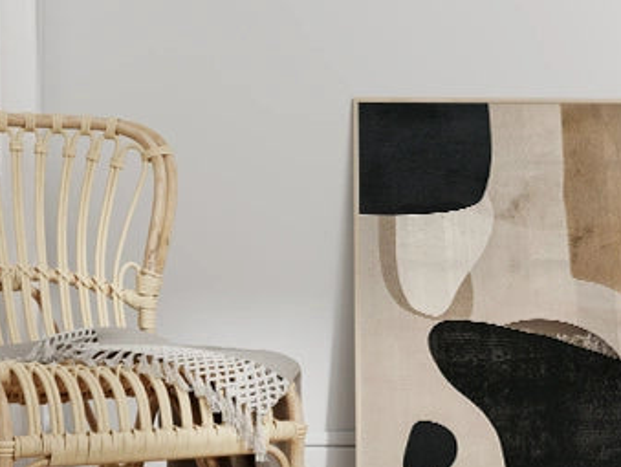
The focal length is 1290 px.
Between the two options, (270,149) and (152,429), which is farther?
(270,149)

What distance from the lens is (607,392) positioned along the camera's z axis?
8.98 ft

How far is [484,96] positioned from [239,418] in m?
1.25

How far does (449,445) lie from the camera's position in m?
2.71

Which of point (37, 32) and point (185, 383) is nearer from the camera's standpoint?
point (185, 383)

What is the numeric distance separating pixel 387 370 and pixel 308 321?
0.21m

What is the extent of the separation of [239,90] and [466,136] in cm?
51

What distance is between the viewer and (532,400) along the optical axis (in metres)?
2.73

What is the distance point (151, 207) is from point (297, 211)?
322 mm

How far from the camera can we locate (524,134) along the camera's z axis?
2.85 meters

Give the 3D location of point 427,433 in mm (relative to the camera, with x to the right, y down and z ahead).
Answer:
(249, 424, 2721)

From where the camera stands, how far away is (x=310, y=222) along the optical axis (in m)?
2.84

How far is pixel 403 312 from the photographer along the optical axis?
278cm

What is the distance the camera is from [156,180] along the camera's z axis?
2.52 m

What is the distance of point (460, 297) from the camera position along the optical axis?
9.14 ft

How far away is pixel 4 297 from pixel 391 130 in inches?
35.7

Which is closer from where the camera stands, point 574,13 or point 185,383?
point 185,383

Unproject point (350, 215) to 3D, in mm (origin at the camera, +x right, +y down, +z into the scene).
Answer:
(89, -40, 2853)

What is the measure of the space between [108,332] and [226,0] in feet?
3.44

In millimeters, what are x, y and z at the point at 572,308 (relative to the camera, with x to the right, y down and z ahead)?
(569, 163, 2780)

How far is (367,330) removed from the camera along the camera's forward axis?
2779mm
